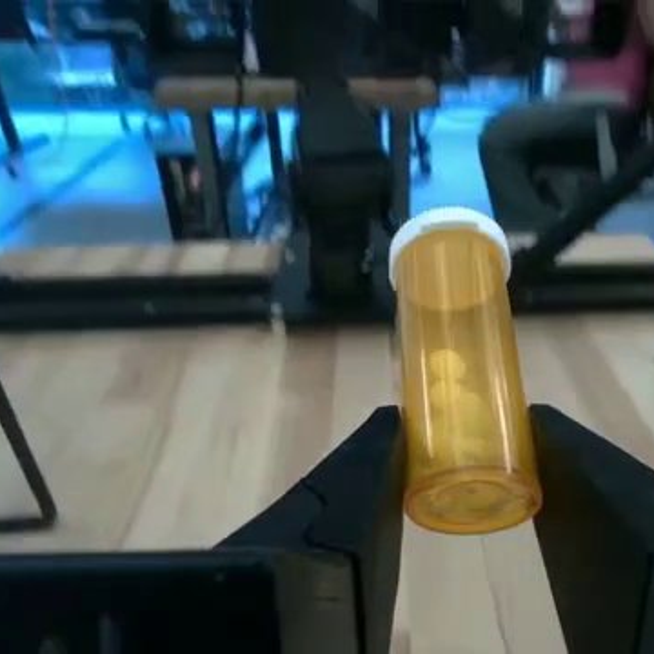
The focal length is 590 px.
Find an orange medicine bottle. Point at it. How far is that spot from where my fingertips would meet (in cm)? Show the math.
Where the fingertips would meet: pixel (462, 435), depth ≈ 11.0 cm
Orange medicine bottle: pixel (471, 478), depth ≈ 8.9 cm
Ahead = object depth − fingertip depth = 8.9 − 11.0 = -2.1 cm
Right of the fingertips ≈ -0.1 cm
Down from the fingertips ≈ 0.3 cm
Distance = √(ahead² + right² + down²) = √((-2.1)² + (-0.1)² + 0.3²) = 2.1 cm
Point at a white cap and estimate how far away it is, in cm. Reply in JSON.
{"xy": [447, 217], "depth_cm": 12.0}
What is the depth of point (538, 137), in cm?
200.1
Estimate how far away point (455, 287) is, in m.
0.111
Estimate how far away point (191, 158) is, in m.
2.363
